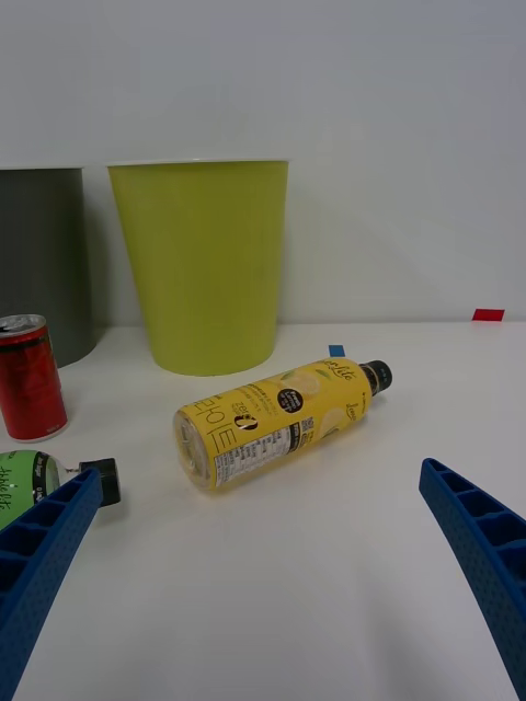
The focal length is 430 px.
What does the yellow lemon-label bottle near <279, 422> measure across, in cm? Approximately 6.5 cm.
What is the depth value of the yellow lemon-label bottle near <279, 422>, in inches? 12.5 in from the camera.
